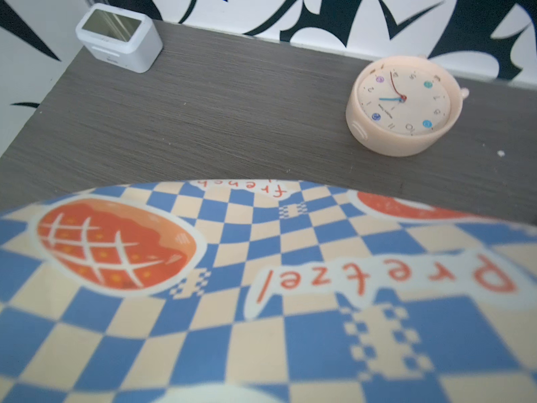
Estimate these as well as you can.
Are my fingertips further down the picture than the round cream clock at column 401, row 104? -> Yes.
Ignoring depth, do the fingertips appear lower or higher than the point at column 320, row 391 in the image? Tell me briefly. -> The fingertips are higher in the image.
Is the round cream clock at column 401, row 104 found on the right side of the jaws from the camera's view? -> Yes
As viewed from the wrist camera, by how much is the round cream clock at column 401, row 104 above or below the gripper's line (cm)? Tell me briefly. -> Should be 6.4 centimeters up.
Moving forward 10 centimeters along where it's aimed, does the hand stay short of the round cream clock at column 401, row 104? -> Yes
